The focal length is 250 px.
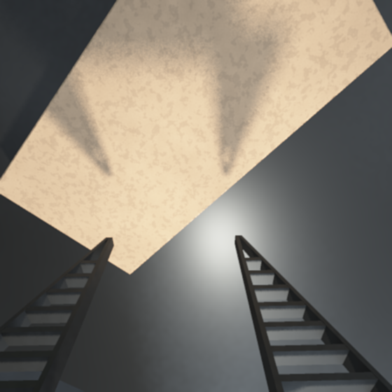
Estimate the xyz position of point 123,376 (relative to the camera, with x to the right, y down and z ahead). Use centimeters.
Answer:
(-8.7, 21.7, 29.5)

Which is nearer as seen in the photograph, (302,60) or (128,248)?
(302,60)

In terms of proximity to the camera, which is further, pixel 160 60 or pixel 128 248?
pixel 128 248

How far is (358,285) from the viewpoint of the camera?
0.735 feet

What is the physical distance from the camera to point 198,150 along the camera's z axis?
0.14 meters

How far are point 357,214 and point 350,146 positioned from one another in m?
0.06

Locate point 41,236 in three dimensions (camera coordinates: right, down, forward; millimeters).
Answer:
(-123, 32, 194)

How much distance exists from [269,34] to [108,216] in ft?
0.43

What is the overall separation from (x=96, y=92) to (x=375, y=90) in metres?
0.16

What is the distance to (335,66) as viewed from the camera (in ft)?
0.39

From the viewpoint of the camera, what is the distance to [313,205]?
0.18 meters

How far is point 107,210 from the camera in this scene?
154mm

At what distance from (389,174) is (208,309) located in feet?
0.62

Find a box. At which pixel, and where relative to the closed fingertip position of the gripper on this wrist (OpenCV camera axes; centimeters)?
(182,111), offset (0.4, -6.7, -0.1)

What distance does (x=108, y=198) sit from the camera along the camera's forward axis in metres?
0.15

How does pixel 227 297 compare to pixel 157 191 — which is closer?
pixel 157 191

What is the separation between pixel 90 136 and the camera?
0.433 feet

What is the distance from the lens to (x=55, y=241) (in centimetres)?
19.7
